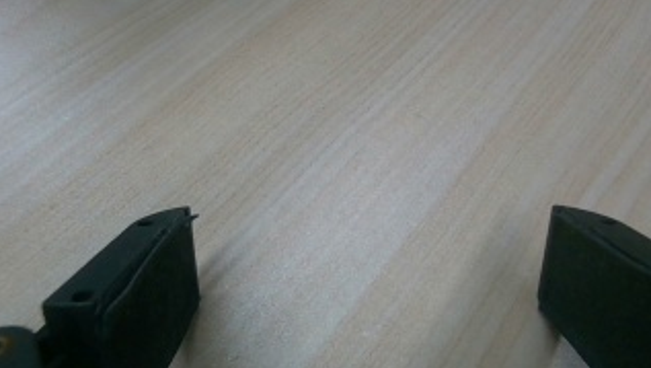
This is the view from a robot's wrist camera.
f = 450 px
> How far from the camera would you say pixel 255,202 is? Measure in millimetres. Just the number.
116
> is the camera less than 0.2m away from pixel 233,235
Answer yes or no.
Yes.
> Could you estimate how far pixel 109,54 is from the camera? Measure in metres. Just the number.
0.144
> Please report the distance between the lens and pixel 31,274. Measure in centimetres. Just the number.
10.6
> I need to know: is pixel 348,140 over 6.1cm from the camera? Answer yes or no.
Yes.
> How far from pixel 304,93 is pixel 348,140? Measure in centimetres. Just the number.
2.2
